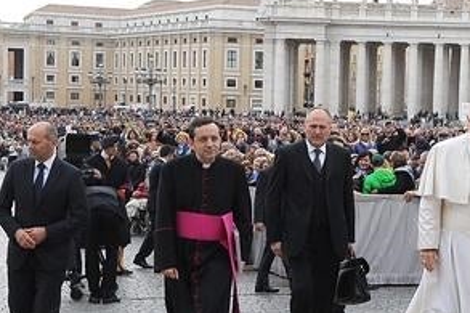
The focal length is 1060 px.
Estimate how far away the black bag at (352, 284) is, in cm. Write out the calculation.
Edge pixels: (352, 256), (352, 304)
True span ~ 33.2 cm
Span in pixels = 304 - 256 = 48 px
Depth = focal length * true span / span in pixels = 1060 * 33.2 / 48 = 733.2 cm
